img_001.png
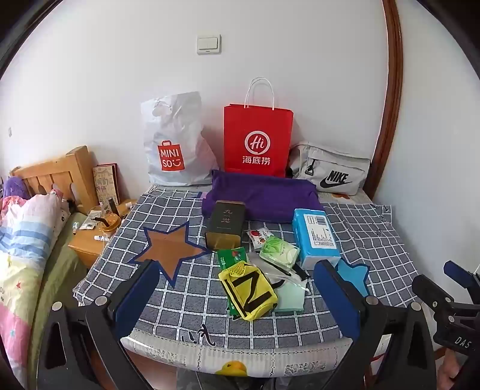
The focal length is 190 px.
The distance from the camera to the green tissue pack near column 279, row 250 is 37.7 centimeters.
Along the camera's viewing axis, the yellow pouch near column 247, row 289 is 30.6 centimeters out.
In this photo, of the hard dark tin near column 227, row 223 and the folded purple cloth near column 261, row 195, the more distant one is the folded purple cloth.
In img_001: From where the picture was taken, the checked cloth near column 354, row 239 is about 45.3 centimeters away.
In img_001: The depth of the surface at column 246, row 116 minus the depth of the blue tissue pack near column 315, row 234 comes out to 14.3 centimeters.
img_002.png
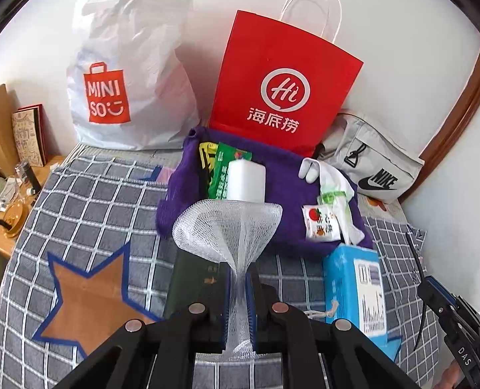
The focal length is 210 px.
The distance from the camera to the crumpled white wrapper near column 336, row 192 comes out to 34.3 centimeters.
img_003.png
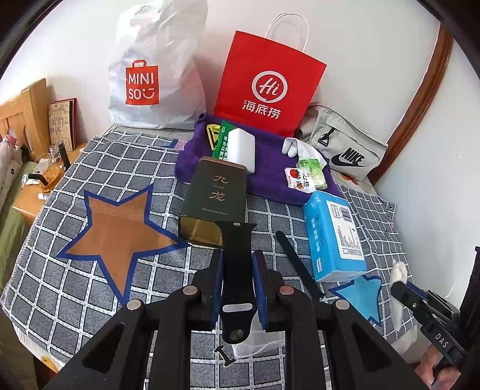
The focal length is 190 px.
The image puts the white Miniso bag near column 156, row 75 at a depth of 26.1 centimeters.
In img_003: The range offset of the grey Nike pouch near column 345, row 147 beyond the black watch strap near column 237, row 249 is 34.0 centimeters.
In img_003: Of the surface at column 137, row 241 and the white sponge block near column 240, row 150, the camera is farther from the white sponge block near column 240, row 150.
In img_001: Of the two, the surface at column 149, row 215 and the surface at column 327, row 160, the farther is the surface at column 327, row 160.
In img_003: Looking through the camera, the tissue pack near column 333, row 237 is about 25.8 centimeters away.
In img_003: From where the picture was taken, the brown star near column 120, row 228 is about 22.7 centimeters away.
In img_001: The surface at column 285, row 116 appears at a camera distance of 53.5 centimeters.
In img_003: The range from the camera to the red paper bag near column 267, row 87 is 36.6 centimeters.
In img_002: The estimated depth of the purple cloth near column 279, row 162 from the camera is 40.9 centimeters.
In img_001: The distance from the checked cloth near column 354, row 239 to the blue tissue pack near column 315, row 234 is 16.8 centimeters.
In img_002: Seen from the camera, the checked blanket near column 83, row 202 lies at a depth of 24.7 centimeters.
